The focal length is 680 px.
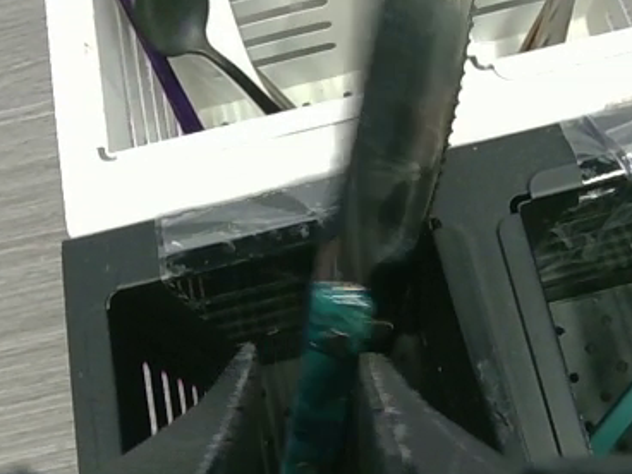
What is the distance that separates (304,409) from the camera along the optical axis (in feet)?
0.455

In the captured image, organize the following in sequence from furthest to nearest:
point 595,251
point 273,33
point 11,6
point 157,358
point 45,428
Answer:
point 11,6 → point 45,428 → point 273,33 → point 595,251 → point 157,358

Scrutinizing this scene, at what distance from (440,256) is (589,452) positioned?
49mm

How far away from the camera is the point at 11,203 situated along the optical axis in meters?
0.313

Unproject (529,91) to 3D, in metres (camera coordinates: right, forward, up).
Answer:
(0.048, 0.153, 0.032)

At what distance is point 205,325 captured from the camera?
175mm

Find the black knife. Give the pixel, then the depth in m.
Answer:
[407, 97], 0.116 m

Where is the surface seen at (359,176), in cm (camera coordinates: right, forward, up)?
(0.8, 12.2, 1.1)

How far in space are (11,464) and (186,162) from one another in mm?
183

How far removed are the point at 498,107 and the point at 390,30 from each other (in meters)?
0.048

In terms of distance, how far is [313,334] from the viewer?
13.2 centimetres

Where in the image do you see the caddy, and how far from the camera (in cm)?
(280, 155), 15.5 cm

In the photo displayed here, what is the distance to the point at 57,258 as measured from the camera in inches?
11.82

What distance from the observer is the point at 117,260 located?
0.152 metres

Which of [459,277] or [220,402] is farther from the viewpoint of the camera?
[459,277]

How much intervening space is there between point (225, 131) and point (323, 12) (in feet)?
0.294

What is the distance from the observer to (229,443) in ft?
0.310

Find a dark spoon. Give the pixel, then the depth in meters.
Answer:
(184,11), 0.198 meters

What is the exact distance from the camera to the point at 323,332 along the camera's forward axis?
13.1 cm

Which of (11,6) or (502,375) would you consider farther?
(11,6)
